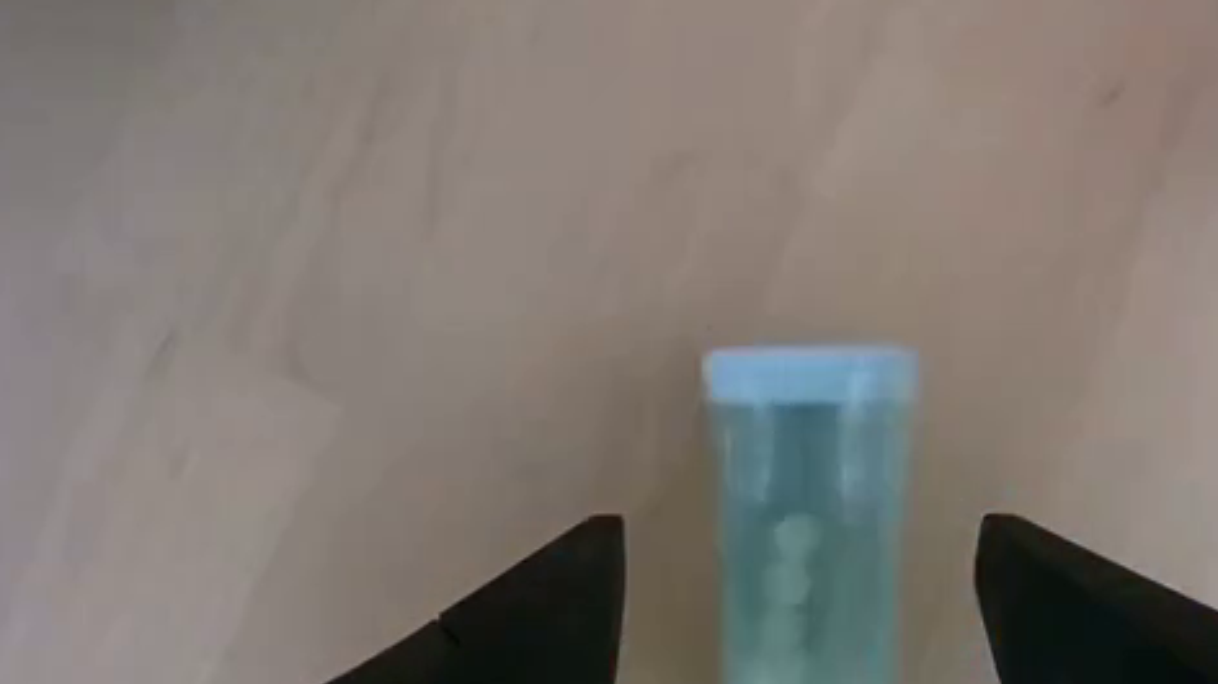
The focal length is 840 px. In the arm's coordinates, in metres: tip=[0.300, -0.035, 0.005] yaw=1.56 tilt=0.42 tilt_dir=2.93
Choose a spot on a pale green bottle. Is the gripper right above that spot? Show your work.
Pale green bottle: pixel (803, 589)
Where the gripper would land: (779, 552)
Error right in the picture ≈ 0.003 m
Error up in the picture ≈ -0.005 m
Picture right, in the arm's axes = (cos(yaw), sin(yaw)) = (cos(1.56), sin(1.56)) = (0.011, 1.000)
Picture up, in the arm's axes = (-sin(yaw), cos(yaw)) = (-1.000, 0.011)
Move = error right × picture right + error up × picture up = 0.003 × (0.011, 1.000) + (-0.005) × (-1.000, 0.011) = (0.005, 0.003) m
Goal = tip + move = (0.300, -0.035) + (0.005, 0.003) = (0.305, -0.032) m
Length of the move = √(0.005² + 0.003²) = 0.006 m
Lined up (within 0.02 m)? 0.006 < 0.02, so yes
